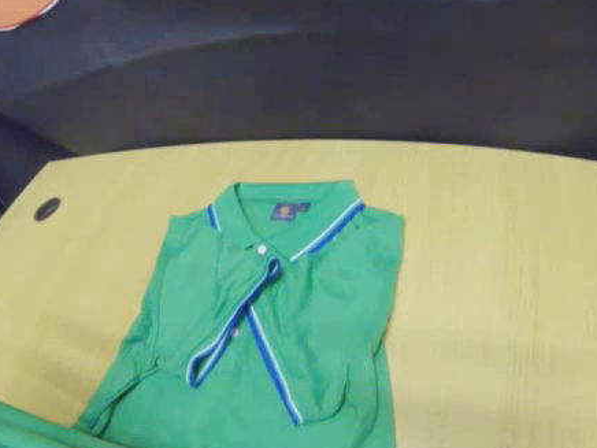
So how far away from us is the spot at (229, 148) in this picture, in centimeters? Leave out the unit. 65.2
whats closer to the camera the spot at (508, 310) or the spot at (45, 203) spot at (508, 310)
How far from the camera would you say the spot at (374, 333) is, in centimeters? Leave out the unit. 35.9
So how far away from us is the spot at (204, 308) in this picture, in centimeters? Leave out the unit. 42.1
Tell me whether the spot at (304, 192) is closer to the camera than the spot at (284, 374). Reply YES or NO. NO
